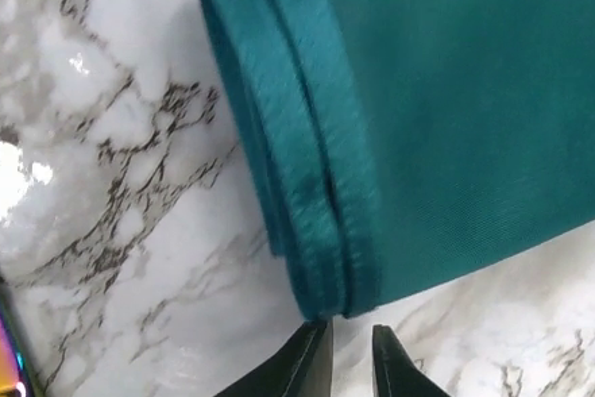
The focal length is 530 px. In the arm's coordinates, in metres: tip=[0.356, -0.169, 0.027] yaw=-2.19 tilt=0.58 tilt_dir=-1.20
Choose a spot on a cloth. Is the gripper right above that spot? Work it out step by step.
Cloth: at (447, 101)
Spot straight below the gripper: (340, 321)
Gap right in the image ≈ 0.020 m
Gap up in the image ≈ 0.063 m
Image right, in the arm's axes = (cos(yaw), sin(yaw)) = (cos(-2.19), sin(-2.19)) = (-0.580, -0.814)
Image up, in the arm's axes = (-sin(yaw), cos(yaw)) = (0.814, -0.580)
Move = gap right × image right + gap up × image up = 0.020 × (-0.580, -0.814) + 0.063 × (0.814, -0.580) = (0.040, -0.053) m
New position = tip + move = (0.356, -0.169) + (0.040, -0.053) = (0.396, -0.222) m
Length of the move = √(0.040² + (-0.053)²) = 0.066 m
Lined up (within 0.02 m)? 0.066 ≥ 0.02, so no
